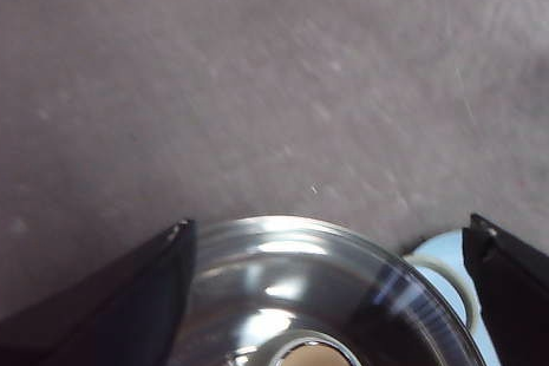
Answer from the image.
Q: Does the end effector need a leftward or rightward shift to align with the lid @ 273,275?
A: left
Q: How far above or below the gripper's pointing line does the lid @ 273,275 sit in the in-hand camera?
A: down by 15.1 centimeters
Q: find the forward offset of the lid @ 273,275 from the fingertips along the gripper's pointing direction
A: 19.0 centimeters
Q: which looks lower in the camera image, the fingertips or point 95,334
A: point 95,334
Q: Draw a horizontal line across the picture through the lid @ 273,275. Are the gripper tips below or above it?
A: above
